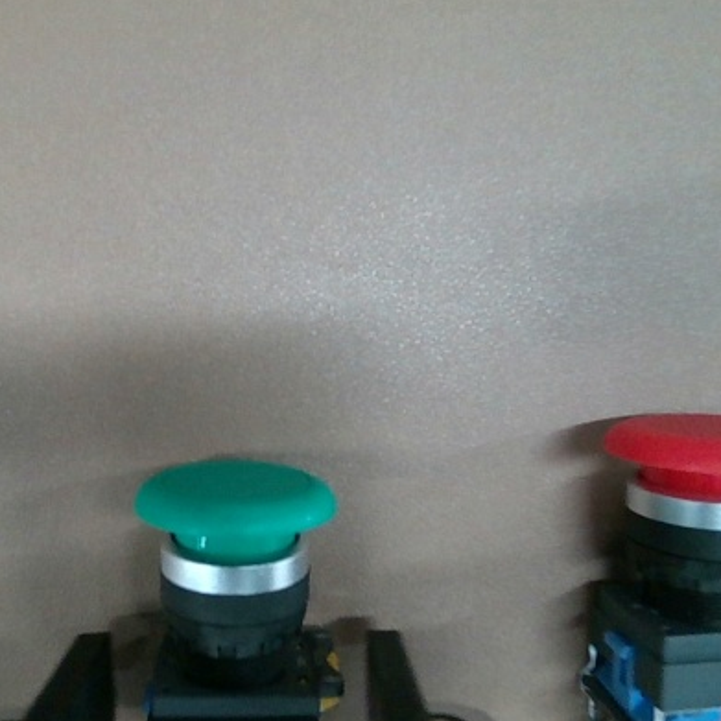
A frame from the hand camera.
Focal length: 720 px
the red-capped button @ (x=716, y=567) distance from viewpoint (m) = 0.134
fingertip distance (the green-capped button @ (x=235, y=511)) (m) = 0.054
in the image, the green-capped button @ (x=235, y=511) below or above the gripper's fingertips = above
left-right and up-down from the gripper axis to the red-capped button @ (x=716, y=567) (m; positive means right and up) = [0.093, 0.032]
